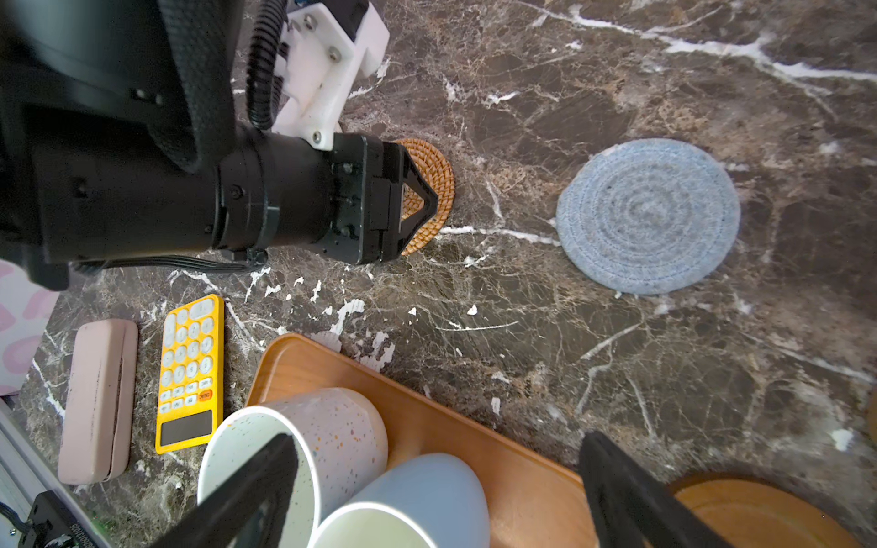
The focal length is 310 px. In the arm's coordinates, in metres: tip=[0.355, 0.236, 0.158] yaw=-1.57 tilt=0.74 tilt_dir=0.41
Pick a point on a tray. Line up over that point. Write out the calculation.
Tray: pixel (519, 484)
Going straight down, the gripper lands at: (499, 386)
Error right in the picture ~ 0.012 m
Error up in the picture ~ -0.060 m
Picture right, in the arm's axes = (cos(yaw), sin(yaw)) = (cos(-1.57), sin(-1.57)) = (0.001, -1.000)
Picture up, in the arm's axes = (-sin(yaw), cos(yaw)) = (1.000, 0.001)
Move = error right * picture right + error up * picture up = 0.012 * (0.001, -1.000) + (-0.060) * (1.000, 0.001) = (-0.060, -0.012) m
New position = tip + move = (0.355, 0.236) + (-0.060, -0.012) = (0.295, 0.224) m
Distance to move = sqrt((-0.060)**2 + (-0.012)**2) = 0.061 m
Lined up before the move (within 0.02 m)? 0.061 >= 0.02, so no
